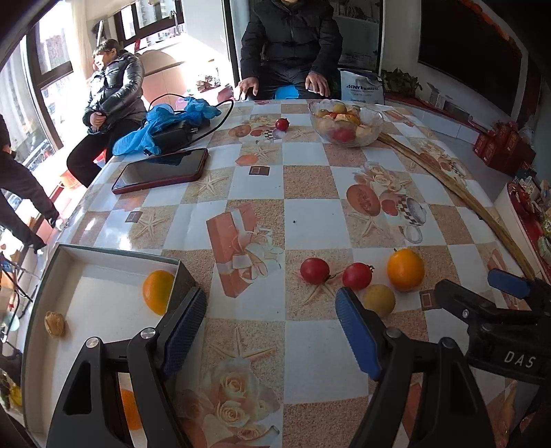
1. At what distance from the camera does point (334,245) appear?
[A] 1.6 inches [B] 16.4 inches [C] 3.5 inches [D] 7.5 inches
D
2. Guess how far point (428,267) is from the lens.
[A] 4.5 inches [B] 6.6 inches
B
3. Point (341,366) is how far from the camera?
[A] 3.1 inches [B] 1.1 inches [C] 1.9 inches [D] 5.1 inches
D
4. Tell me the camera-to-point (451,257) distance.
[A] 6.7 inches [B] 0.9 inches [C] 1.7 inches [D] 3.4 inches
A
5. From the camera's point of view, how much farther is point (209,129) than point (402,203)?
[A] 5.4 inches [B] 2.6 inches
A
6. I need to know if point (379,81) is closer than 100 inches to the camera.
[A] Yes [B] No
A
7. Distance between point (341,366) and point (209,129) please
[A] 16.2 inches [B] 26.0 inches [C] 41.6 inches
A
